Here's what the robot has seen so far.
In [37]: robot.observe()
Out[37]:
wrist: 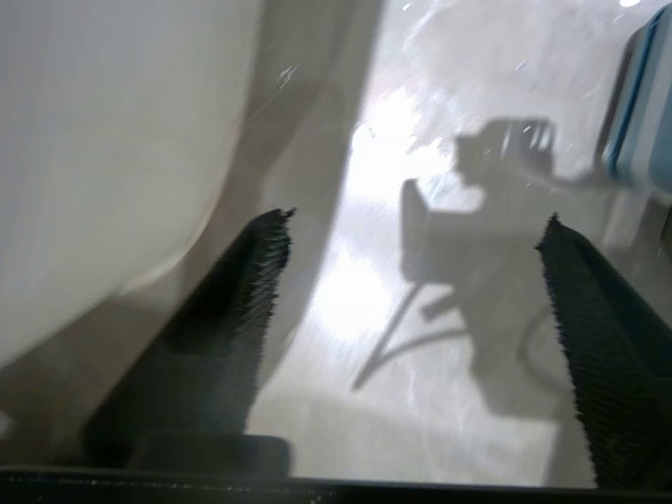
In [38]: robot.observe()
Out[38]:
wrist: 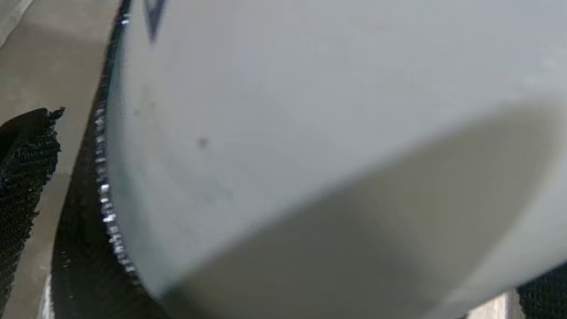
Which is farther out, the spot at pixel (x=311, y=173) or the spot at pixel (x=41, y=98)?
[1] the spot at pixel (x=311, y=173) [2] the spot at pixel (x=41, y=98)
2
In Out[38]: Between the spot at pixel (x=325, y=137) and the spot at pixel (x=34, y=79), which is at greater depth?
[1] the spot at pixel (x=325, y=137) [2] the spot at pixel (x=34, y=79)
2
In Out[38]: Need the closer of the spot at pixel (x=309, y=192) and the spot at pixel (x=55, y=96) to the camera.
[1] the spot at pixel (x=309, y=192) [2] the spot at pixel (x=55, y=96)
1
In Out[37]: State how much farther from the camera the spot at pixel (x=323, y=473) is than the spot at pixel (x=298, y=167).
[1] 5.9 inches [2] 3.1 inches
2
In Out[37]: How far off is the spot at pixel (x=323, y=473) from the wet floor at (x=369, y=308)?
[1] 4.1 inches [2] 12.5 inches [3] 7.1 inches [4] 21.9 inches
3
